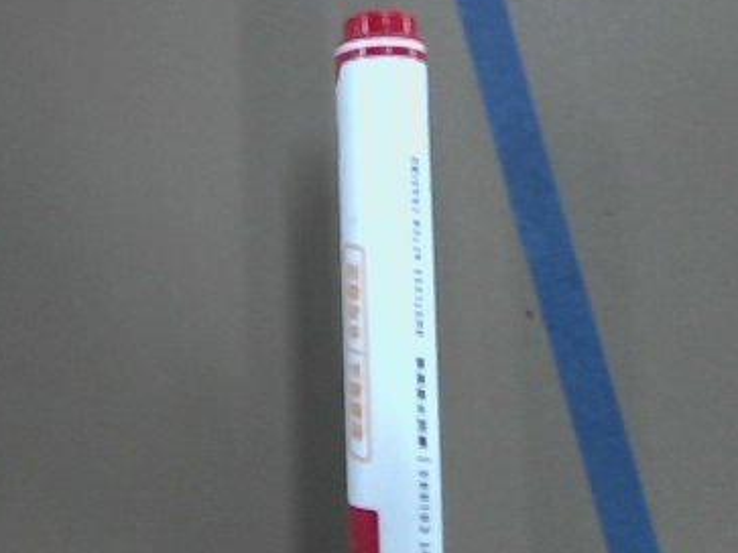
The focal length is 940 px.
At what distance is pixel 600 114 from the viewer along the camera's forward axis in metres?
0.190

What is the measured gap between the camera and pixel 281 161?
0.187m

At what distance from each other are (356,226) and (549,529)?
7.9 cm

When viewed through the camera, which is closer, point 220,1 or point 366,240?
point 366,240

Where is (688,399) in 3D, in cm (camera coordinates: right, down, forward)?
(6.2, 2.4, 19.0)

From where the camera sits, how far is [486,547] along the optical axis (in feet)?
0.614

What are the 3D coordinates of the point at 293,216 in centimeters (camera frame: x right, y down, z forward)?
(-1.5, -1.2, 18.6)

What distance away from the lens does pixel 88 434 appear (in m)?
0.184

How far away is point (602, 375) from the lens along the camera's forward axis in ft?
0.620

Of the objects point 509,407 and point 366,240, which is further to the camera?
point 509,407

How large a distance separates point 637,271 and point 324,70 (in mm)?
74

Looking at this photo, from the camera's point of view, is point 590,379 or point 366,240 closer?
point 366,240

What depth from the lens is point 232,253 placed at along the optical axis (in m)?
0.186

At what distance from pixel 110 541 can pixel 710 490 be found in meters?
0.116

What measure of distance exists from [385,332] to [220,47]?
0.075 meters

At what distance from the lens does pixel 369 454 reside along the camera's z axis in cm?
14.7

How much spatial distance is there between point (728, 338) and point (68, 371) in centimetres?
13.0

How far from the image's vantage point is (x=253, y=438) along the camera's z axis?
0.608ft

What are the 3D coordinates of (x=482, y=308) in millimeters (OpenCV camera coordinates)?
(22, 6, 188)

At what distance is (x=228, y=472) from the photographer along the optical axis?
0.185m
